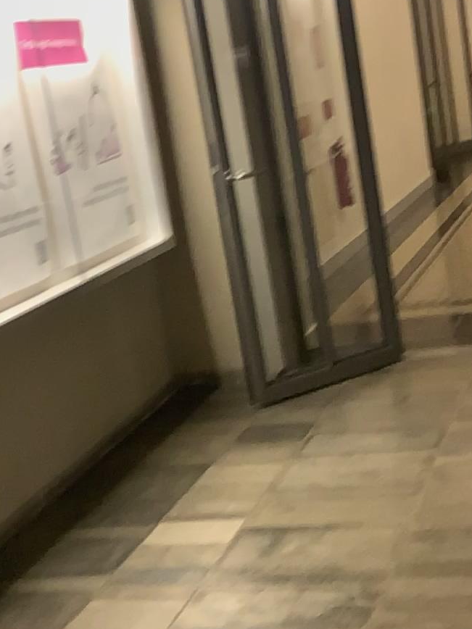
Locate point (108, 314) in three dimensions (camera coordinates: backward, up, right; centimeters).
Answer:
(-477, 0, -52)

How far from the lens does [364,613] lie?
3151 mm

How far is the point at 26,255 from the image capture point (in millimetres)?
4284

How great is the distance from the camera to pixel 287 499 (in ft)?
13.3

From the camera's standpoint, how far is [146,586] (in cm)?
354

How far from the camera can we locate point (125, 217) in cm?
494

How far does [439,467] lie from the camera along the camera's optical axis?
13.4ft

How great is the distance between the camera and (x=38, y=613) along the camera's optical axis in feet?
11.4

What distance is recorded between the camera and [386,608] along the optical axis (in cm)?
316

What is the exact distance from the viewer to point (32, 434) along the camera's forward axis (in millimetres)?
4331
